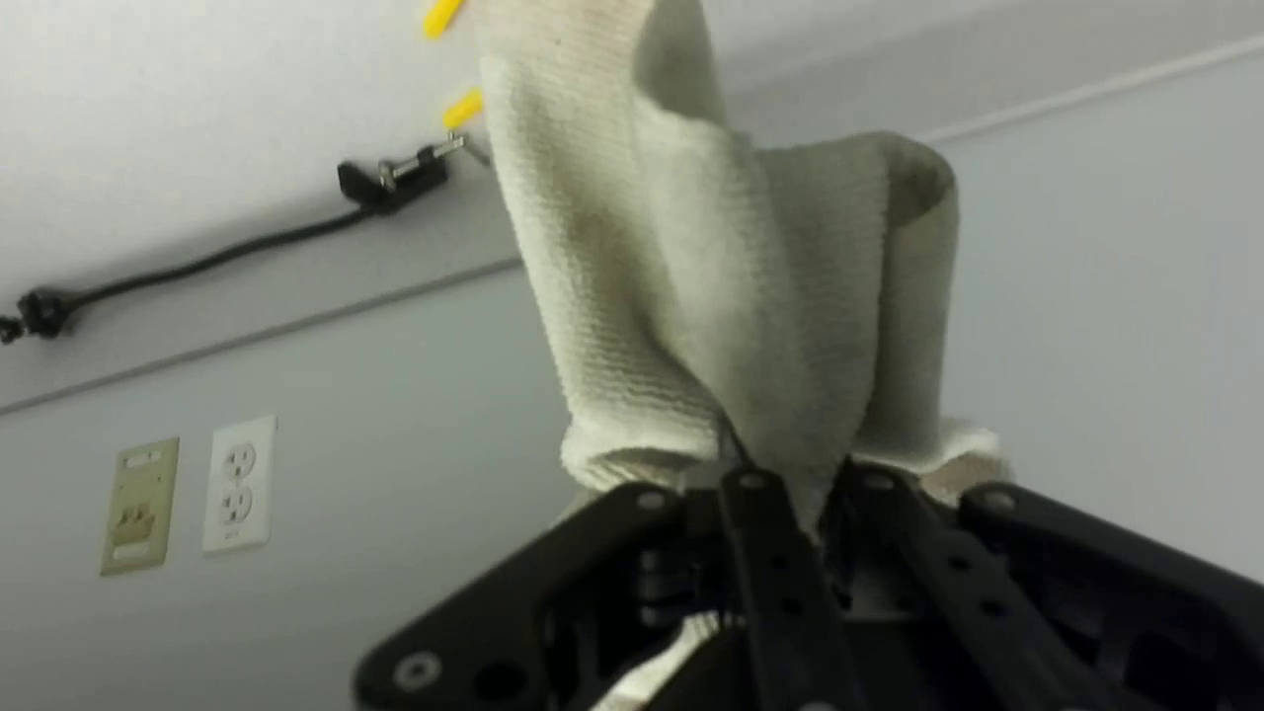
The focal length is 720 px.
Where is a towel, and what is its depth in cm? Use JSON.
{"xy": [739, 265], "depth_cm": 13.8}
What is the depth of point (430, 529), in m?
0.545
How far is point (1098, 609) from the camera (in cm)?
10.6
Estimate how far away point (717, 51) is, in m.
0.578
